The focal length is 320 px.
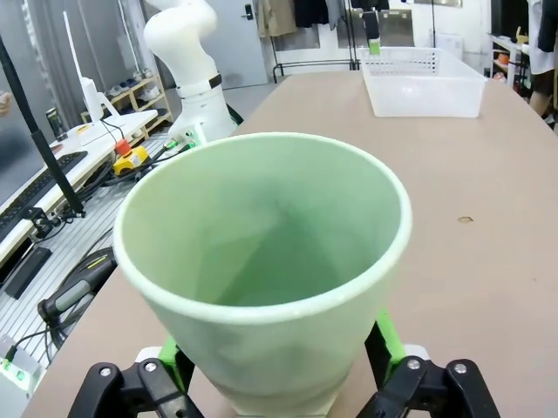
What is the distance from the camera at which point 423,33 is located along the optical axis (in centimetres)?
277.3

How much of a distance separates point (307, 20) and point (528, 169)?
347.1cm

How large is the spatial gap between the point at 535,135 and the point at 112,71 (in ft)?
10.657

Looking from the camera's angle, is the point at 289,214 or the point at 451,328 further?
the point at 451,328

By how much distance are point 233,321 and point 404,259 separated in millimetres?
233

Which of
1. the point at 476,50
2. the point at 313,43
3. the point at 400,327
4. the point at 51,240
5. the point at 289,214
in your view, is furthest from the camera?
the point at 313,43

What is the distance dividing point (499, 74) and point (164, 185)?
9.952ft

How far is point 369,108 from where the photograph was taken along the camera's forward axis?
0.535 metres

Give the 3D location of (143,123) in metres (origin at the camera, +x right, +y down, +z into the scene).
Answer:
(-0.477, -0.337, 0.995)

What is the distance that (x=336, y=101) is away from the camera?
22.90 inches

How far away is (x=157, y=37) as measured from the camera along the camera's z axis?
57.0cm

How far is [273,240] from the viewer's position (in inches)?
5.50

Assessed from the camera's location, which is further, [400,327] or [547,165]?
[547,165]

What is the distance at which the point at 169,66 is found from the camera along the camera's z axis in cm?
64.9

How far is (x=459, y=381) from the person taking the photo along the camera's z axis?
0.078 metres

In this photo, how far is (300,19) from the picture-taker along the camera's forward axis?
3053mm

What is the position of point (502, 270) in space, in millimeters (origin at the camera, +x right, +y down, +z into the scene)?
(193, 44, 227)

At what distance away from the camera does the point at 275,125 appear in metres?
0.530

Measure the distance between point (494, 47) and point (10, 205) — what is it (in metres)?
3.529

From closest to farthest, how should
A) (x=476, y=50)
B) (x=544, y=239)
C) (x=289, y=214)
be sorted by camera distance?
(x=289, y=214), (x=544, y=239), (x=476, y=50)

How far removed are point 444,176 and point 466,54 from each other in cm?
349.1

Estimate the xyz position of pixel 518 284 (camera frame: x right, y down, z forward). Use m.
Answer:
(0.202, 0.054, 0.212)

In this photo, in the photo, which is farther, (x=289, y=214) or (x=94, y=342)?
(x=94, y=342)
